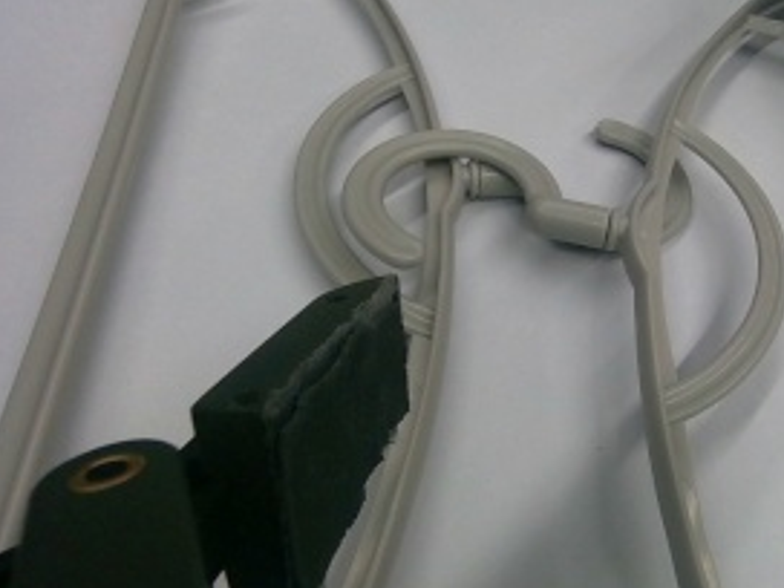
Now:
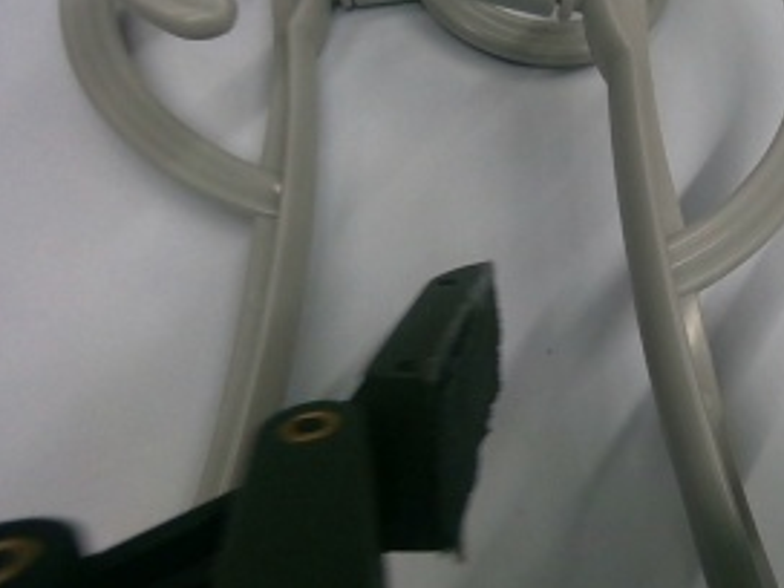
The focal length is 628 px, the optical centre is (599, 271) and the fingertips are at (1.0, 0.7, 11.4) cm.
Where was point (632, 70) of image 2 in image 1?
[648, 286]
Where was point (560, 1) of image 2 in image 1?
[607, 241]
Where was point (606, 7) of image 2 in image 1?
[634, 245]
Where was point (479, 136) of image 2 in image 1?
[557, 295]
